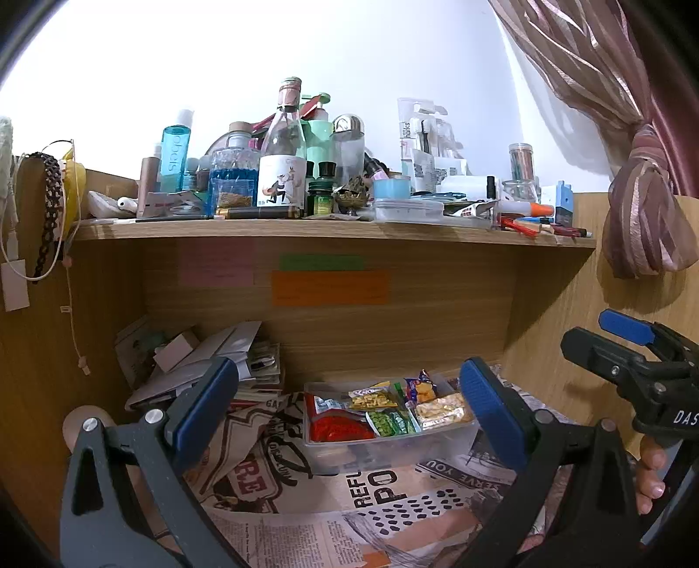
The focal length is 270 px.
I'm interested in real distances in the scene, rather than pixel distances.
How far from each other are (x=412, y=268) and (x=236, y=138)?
0.367 metres

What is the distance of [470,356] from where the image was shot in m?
0.556

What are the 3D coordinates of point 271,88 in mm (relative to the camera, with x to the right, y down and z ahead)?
(-147, -363, 390)

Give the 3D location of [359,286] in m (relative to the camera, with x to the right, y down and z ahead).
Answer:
(0.017, 0.008, 0.479)

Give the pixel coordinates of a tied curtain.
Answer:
[646,209]

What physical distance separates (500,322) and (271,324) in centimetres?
49.9

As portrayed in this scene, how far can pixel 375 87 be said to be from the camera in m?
0.423

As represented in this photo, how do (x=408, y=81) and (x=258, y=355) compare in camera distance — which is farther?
(x=408, y=81)

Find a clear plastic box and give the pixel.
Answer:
[393, 445]

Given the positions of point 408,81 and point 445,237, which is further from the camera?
point 408,81

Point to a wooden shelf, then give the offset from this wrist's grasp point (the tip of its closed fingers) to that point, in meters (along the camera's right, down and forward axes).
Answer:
(331, 230), offset (-0.016, -0.081, 0.104)

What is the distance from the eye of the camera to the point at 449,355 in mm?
546

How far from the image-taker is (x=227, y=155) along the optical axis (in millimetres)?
246

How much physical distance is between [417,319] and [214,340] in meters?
0.374

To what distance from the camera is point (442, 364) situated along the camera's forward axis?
1.794 feet

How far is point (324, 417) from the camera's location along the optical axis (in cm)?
32.0

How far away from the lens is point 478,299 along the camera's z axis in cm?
52.9

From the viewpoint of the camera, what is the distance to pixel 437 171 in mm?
417

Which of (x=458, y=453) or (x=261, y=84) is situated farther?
(x=261, y=84)

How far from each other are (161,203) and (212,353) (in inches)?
8.50
